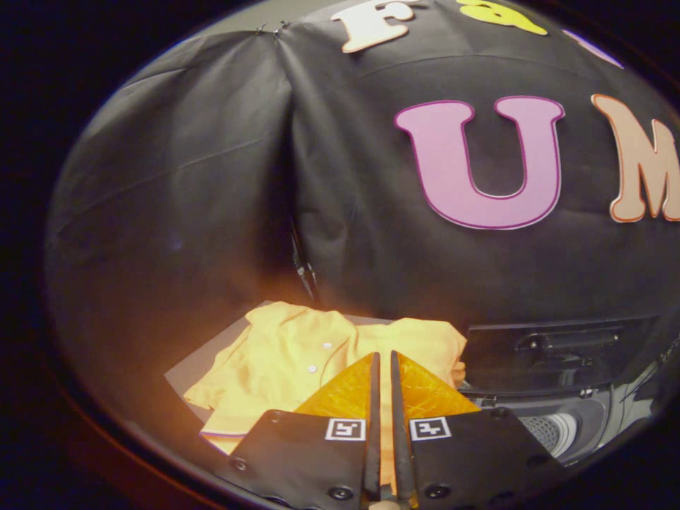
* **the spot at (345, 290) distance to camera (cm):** 62.2
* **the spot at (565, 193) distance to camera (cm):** 25.0
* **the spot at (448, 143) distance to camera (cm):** 34.9
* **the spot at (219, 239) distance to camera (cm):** 42.2
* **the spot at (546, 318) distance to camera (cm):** 36.2
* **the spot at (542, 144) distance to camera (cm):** 23.4
